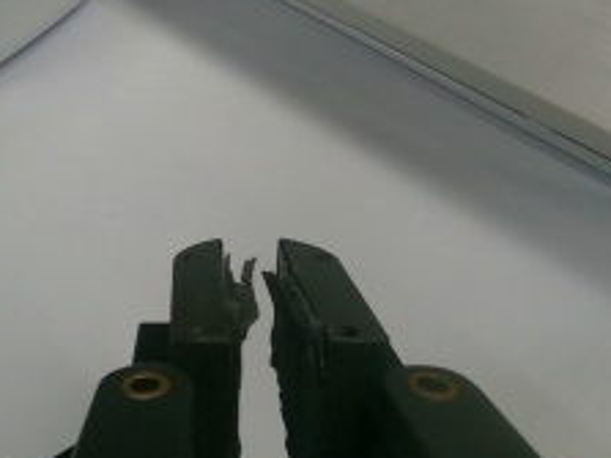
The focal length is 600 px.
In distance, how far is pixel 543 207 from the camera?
217 mm

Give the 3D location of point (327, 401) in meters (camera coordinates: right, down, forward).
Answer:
(0.003, 0.022, 0.077)

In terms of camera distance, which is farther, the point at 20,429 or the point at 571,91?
the point at 571,91

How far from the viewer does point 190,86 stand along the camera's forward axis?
0.237 m

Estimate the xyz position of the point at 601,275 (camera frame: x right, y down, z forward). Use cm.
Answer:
(9.1, 1.5, 20.4)

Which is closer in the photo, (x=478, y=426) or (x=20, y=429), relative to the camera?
(x=478, y=426)

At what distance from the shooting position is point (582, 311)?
196 mm

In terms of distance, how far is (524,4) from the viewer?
25.1 cm

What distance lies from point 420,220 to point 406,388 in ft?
0.461

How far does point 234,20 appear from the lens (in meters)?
0.260

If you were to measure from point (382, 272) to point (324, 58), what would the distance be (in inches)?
3.93

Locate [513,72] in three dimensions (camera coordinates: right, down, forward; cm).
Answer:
(7.2, -5.5, 22.9)

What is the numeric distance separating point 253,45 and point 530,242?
0.132 meters

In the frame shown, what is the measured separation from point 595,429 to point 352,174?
10.6cm

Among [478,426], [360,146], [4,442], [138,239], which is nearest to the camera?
[478,426]

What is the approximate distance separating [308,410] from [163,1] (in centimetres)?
23.4

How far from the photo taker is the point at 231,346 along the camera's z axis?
7.7 centimetres

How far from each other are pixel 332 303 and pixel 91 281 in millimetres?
125

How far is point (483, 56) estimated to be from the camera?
23.3 centimetres

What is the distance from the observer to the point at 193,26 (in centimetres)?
25.7

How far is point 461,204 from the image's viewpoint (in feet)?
0.706

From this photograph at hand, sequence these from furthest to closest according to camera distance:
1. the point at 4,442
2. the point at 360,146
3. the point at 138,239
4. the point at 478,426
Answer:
the point at 360,146 > the point at 138,239 > the point at 4,442 > the point at 478,426

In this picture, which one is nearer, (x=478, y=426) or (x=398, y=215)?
(x=478, y=426)
